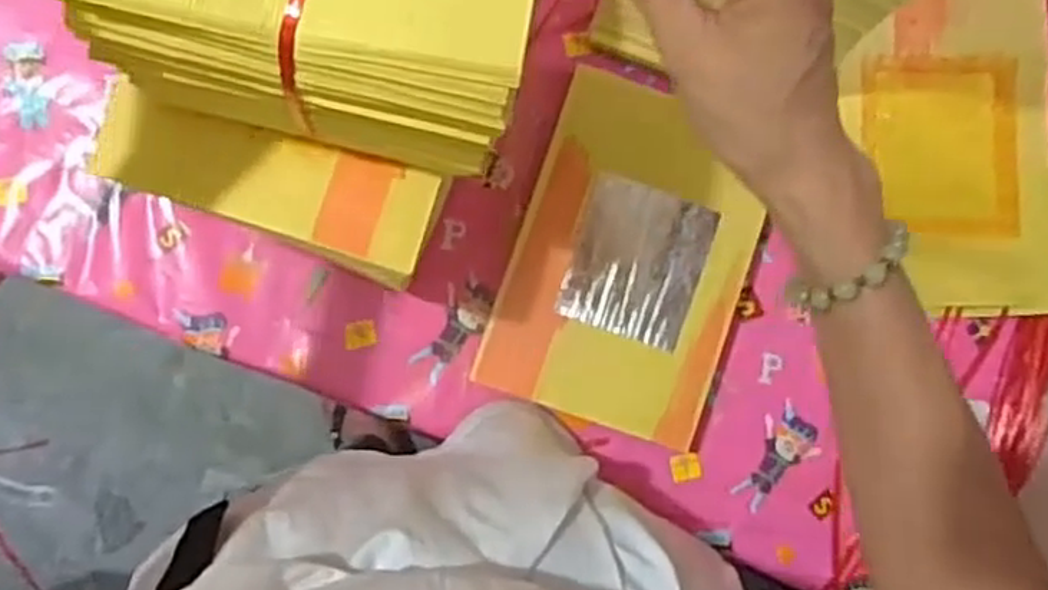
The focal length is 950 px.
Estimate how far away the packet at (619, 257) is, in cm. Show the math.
Edge pixels: (671, 96), (562, 414)
True span ≈ 23.6 cm
Span in the image = √((671 − 562)² + (414 − 96)²) = 336 px
Distance from the camera = focal length × true span ÷ span in the image = 950 × 23.6 ÷ 336 = 66.7 cm
